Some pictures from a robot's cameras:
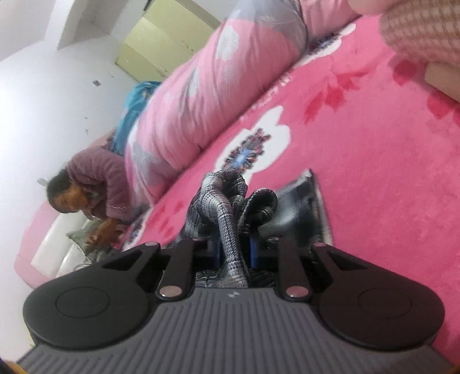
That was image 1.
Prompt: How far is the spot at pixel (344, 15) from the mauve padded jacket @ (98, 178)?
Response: 1090 millimetres.

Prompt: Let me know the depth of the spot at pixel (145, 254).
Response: 77 millimetres.

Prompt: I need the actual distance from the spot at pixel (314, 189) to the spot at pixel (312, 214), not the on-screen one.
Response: 32 millimetres.

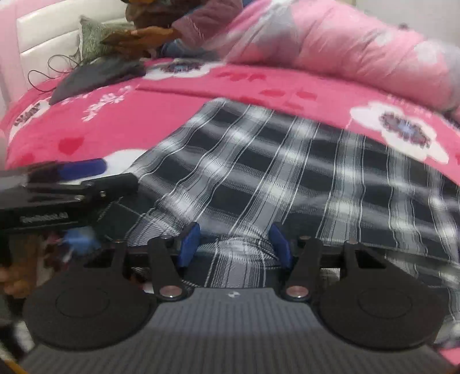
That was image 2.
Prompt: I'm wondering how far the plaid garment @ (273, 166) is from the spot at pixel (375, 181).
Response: 114 millimetres.

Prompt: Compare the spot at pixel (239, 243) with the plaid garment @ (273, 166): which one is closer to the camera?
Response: The spot at pixel (239, 243).

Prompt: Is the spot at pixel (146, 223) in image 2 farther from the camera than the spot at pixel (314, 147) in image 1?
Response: No.

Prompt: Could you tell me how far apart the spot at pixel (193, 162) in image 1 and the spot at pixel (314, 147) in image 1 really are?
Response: 496 millimetres.

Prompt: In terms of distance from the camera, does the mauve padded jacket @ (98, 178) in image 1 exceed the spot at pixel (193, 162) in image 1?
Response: Yes.

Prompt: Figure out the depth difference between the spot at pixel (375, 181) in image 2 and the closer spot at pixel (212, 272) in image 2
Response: 76 millimetres.

